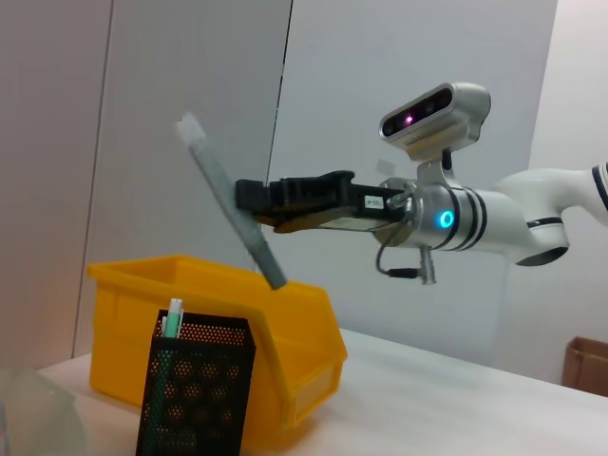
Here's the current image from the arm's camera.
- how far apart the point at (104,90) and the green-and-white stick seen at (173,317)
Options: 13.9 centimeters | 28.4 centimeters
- 28.4 centimeters
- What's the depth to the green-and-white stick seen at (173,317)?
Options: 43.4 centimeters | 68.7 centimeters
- 43.4 centimeters
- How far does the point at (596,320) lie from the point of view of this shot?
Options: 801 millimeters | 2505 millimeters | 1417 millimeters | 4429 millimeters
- 2505 millimeters
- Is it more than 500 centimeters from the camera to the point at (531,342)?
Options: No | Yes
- No
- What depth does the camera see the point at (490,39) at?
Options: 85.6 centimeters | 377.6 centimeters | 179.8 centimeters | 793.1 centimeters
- 85.6 centimeters
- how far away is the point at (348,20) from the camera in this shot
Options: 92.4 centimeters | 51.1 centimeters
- 92.4 centimeters
